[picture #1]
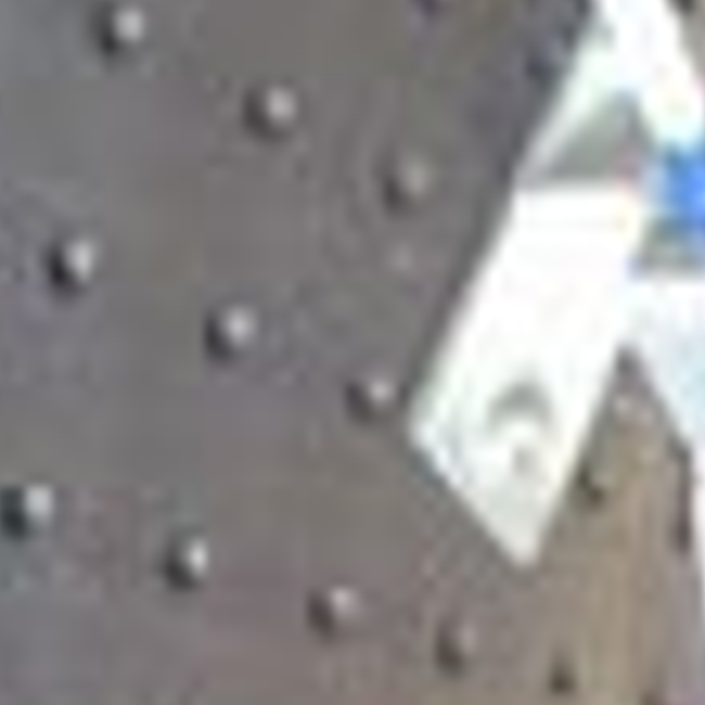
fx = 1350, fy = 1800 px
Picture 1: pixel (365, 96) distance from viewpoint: 19.3 centimetres
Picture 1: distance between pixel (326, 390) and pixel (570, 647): 5.7 centimetres
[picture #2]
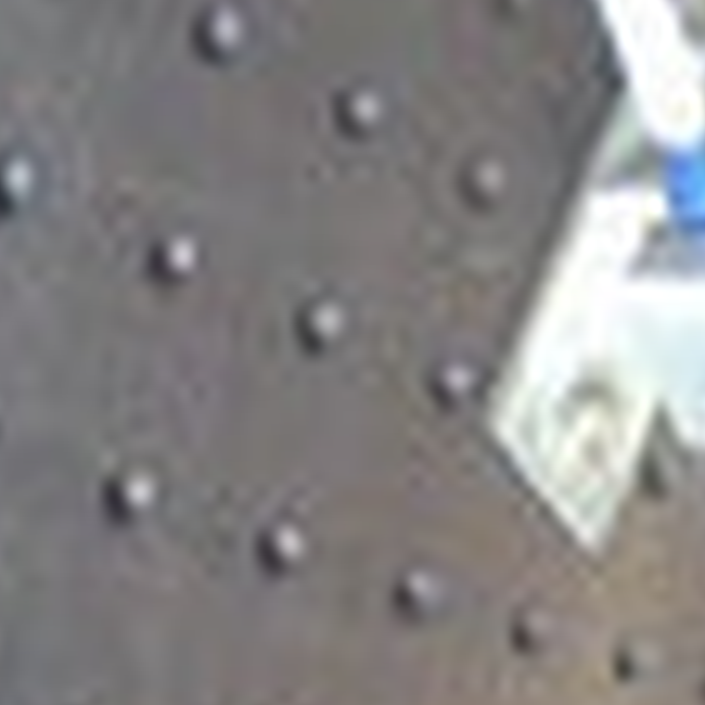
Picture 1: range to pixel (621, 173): 19.4 centimetres
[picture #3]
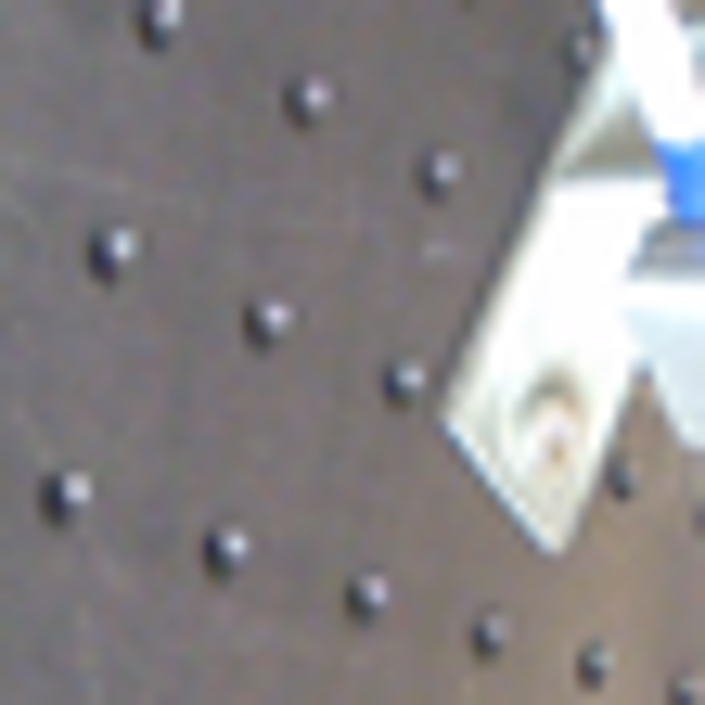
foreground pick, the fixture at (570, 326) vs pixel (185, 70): pixel (185, 70)
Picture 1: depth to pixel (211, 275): 17.9 centimetres
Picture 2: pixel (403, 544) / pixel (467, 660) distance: 1.9 centimetres
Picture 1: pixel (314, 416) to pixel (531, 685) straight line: 5.3 centimetres
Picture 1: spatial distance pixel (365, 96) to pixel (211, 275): 3.2 centimetres
